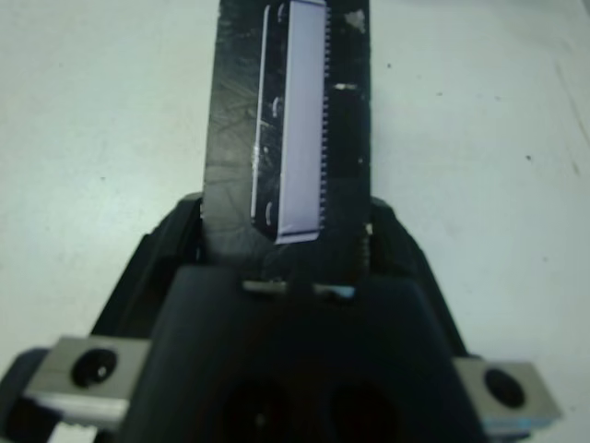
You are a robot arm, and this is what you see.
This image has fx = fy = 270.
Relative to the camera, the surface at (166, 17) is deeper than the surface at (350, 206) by 0.05 m.
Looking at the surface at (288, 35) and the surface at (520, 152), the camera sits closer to the surface at (288, 35).
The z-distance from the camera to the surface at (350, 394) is 0.04 m.
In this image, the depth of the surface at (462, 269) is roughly 0.13 m.
